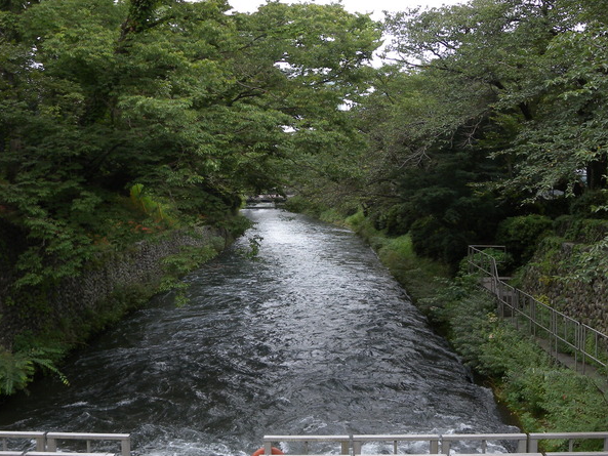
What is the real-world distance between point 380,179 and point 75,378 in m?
12.5

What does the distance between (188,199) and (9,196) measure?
149 inches

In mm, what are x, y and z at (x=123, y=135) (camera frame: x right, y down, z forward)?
(-3962, -2019, 14437)

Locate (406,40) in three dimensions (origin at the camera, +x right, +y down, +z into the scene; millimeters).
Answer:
(3200, -5866, 20889)

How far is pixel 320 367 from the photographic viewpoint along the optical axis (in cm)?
1640

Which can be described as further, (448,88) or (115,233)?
(448,88)

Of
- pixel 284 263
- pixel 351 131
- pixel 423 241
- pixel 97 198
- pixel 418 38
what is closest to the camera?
pixel 97 198

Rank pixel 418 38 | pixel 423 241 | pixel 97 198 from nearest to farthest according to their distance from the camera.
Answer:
pixel 97 198 → pixel 418 38 → pixel 423 241

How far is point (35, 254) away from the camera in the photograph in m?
14.8

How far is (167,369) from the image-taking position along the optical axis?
15988 mm

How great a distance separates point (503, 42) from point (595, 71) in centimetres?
619

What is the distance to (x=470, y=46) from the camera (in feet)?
60.0

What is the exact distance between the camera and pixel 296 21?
57.6 feet

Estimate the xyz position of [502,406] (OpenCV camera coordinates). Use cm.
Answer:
(408, 367, 1354)

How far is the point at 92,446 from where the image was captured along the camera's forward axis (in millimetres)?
11929

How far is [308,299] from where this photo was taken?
24790 millimetres

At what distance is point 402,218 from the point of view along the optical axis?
85.2 feet

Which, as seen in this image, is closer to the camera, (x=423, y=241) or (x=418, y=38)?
(x=418, y=38)

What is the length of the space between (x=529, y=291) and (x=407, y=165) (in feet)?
19.4

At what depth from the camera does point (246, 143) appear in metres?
14.7

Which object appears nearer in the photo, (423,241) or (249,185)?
(249,185)

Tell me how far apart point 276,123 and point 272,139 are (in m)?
0.46

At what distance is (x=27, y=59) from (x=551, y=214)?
612 inches
